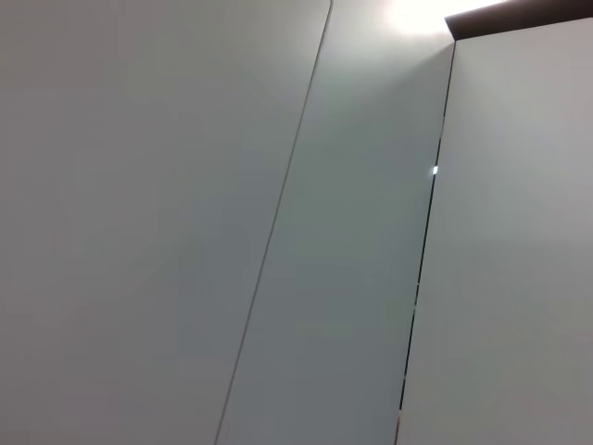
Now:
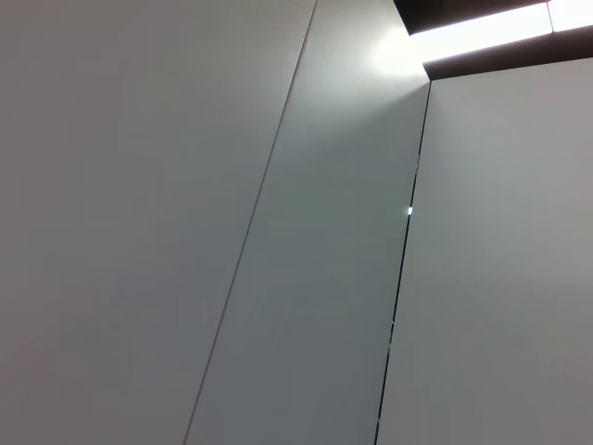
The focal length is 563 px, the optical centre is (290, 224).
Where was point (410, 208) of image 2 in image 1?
[436, 167]
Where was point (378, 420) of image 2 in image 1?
[404, 377]
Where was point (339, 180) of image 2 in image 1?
[364, 145]
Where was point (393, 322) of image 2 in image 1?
[418, 283]
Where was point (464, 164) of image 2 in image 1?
[489, 126]
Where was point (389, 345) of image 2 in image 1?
[414, 306]
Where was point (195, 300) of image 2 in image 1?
[231, 264]
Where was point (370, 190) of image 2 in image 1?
[395, 154]
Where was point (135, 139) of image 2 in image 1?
[172, 113]
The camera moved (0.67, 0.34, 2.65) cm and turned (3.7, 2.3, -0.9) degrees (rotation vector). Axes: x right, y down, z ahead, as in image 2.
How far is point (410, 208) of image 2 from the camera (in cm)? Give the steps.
Match in image 1: (436, 167)
Lens distortion: small
Corrected for the turn = (436, 167) rotated by (-3.7, -2.3, 0.9) degrees = (412, 206)
Shift in x = 412 - 410 = 2 px, too small to triangulate
Depth by eye: about 104.0 cm
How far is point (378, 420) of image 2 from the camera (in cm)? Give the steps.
Match in image 1: (404, 377)
Lens distortion: small
Corrected for the turn = (404, 377) rotated by (-3.7, -2.3, 0.9) degrees = (380, 417)
Shift in y = 417 - 420 = -3 px, too small to triangulate
Depth by eye: about 89.7 cm
